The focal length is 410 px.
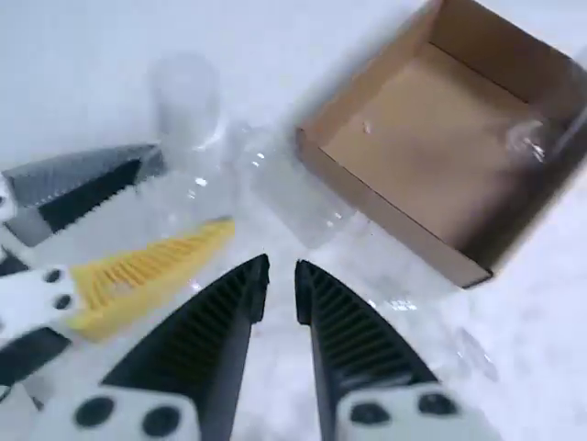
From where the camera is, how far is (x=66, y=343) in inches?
5.35

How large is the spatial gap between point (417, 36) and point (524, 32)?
7.7 centimetres

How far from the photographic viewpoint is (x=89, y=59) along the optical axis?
38.3cm

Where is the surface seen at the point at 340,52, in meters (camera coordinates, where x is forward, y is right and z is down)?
(0.358, 0.032, -0.145)

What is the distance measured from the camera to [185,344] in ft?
0.314

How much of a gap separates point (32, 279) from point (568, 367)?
29.8 cm

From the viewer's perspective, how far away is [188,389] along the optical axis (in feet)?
0.272

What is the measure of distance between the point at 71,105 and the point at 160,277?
29.2cm

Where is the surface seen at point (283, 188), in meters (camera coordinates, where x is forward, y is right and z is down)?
(0.324, -0.015, -0.025)

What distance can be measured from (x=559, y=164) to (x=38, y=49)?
1.485 feet

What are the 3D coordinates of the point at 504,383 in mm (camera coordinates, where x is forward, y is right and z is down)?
(265, 129, 104)

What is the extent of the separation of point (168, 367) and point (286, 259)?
0.215 metres

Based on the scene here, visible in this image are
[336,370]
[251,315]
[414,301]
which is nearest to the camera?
[336,370]

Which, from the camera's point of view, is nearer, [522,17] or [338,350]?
[338,350]

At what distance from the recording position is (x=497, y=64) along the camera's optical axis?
32.6 centimetres

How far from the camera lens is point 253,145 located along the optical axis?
340 mm

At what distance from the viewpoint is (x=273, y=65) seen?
362 millimetres

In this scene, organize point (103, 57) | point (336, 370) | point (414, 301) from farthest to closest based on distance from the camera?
point (103, 57), point (414, 301), point (336, 370)

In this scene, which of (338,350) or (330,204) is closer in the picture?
(338,350)

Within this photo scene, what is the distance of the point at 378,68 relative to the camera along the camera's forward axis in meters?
0.318

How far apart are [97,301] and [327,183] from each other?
0.206 meters

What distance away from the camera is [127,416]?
0.232ft
